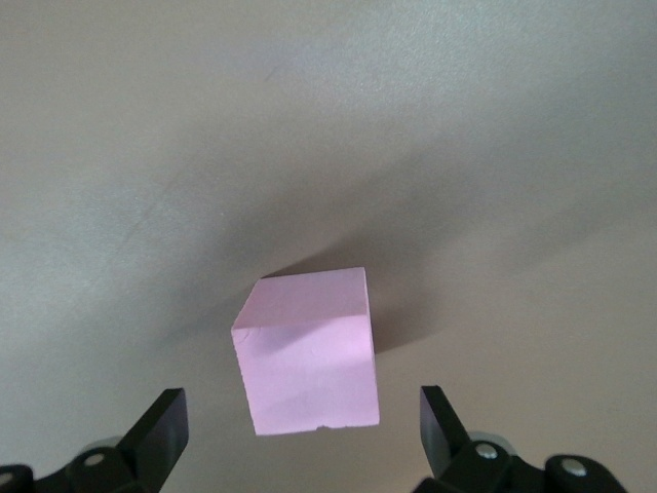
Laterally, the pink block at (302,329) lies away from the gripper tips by 0.2 cm to the left.
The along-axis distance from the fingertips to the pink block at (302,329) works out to 2.0 cm.
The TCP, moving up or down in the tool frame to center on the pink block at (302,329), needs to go 2.1 cm up.
